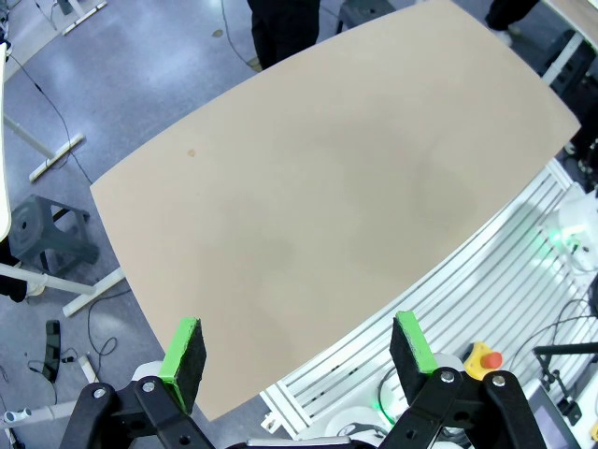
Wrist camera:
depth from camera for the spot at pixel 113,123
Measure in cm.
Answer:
183.9 cm
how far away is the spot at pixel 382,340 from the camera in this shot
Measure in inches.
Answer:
28.1 in
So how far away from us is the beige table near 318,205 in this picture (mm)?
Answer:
666 mm
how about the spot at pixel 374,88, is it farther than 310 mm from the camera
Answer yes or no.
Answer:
Yes
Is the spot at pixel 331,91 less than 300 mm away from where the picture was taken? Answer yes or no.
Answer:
No
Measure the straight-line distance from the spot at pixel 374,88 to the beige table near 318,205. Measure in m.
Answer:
0.327 m
